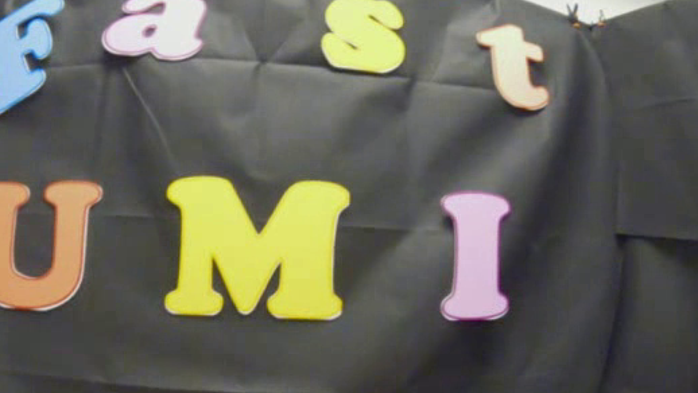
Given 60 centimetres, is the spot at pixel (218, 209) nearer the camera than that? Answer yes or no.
no
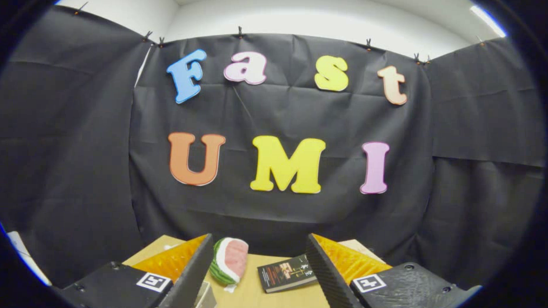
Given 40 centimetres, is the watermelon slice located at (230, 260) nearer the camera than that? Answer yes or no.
no
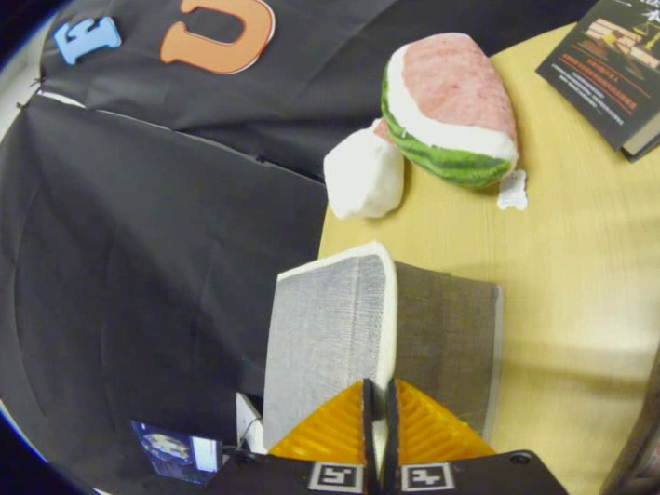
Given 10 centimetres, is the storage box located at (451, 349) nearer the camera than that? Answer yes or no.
no
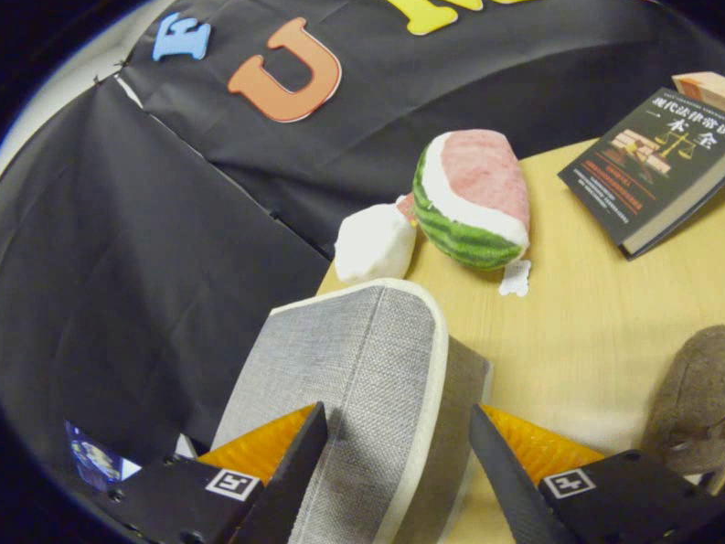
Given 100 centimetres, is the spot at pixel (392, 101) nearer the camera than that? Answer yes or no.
yes
